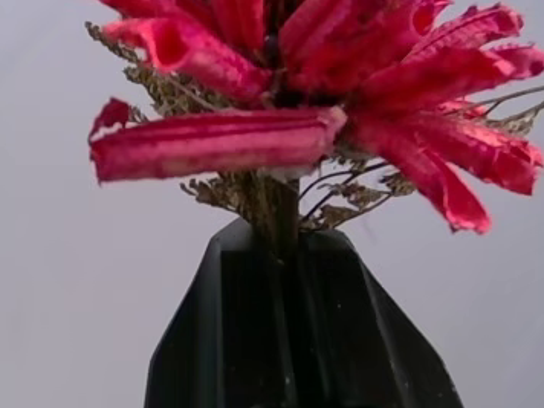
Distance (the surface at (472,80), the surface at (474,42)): 0.9 centimeters.
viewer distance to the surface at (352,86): 7.9 centimeters.
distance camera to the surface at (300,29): 7.8 centimeters.
